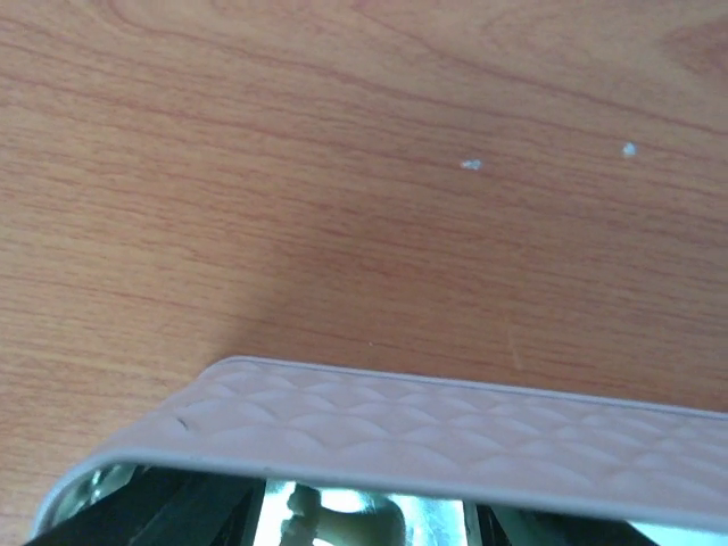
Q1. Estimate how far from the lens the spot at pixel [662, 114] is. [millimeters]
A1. Roughly 98 millimeters.

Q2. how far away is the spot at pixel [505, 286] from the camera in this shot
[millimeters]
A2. It's roughly 101 millimeters from the lens.

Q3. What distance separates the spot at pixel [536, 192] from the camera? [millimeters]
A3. 100 millimeters.

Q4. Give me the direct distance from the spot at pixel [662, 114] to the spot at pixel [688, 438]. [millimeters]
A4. Just about 68 millimeters.

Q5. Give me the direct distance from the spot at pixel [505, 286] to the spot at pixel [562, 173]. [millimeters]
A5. Approximately 28 millimeters.

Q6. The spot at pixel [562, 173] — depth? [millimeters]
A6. 99 millimeters.

